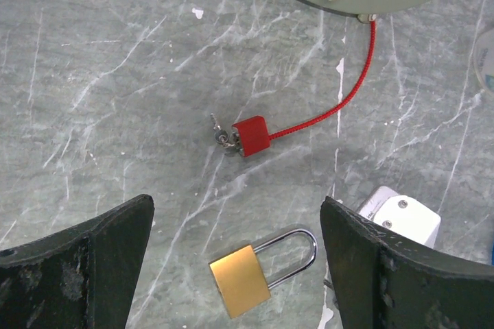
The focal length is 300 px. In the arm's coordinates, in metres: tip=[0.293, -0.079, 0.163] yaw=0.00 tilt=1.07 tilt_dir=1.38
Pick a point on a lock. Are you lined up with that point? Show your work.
Lock: pixel (243, 286)
Spot straight below the gripper: (191, 205)
Error right in the image ~ 0.050 m
Error up in the image ~ -0.076 m
Image right, in the arm's axes = (cos(yaw), sin(yaw)) = (cos(0.00), sin(0.00)) = (1.000, 0.000)
Image up, in the arm's axes = (-sin(yaw), cos(yaw)) = (0.000, 1.000)
Move = error right * image right + error up * image up = 0.050 * (1.000, 0.000) + (-0.076) * (0.000, 1.000) = (0.050, -0.076) m
New position = tip + move = (0.293, -0.079) + (0.050, -0.076) = (0.343, -0.155) m
Length of the move = sqrt(0.050**2 + (-0.076)**2) = 0.091 m
Lined up (within 0.02 m)? 0.091 >= 0.02, so no
